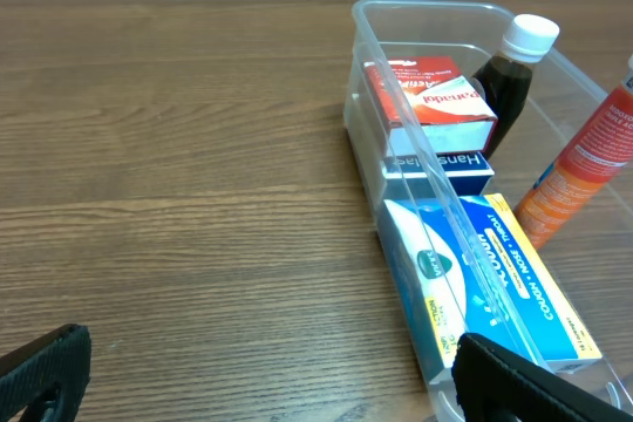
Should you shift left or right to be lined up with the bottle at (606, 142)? Right
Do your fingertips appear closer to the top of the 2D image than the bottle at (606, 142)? No
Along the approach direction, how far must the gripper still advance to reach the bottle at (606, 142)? 12.1 cm
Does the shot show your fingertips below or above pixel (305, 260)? Below
